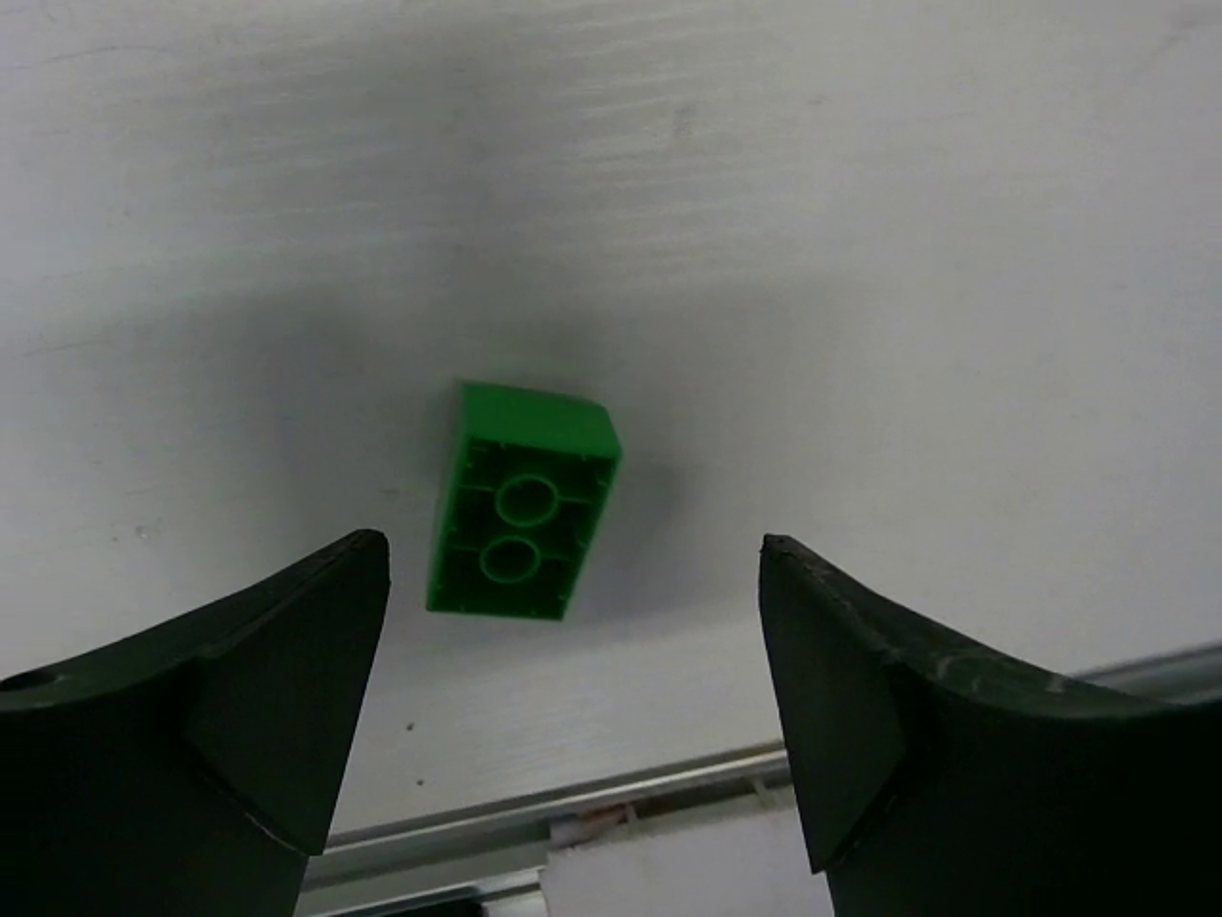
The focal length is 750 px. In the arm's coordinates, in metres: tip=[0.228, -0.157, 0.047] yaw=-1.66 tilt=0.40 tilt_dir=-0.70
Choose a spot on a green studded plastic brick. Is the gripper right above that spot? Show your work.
Green studded plastic brick: at (537, 457)
Where the gripper would land: (558, 514)
Offset right in the picture ~ -0.003 m
Offset up in the picture ~ 0.014 m
Picture right, in the arm's axes = (cos(yaw), sin(yaw)) = (cos(-1.66), sin(-1.66)) = (-0.089, -0.996)
Picture up, in the arm's axes = (-sin(yaw), cos(yaw)) = (0.996, -0.089)
Move = offset right * picture right + offset up * picture up = -0.003 * (-0.089, -0.996) + 0.014 * (0.996, -0.089) = (0.014, 0.002) m
New position = tip + move = (0.228, -0.157) + (0.014, 0.002) = (0.242, -0.155) m
Distance to move = sqrt(0.014**2 + 0.002**2) = 0.014 m
Lined up (within 0.02 m)? 0.014 < 0.02, so yes
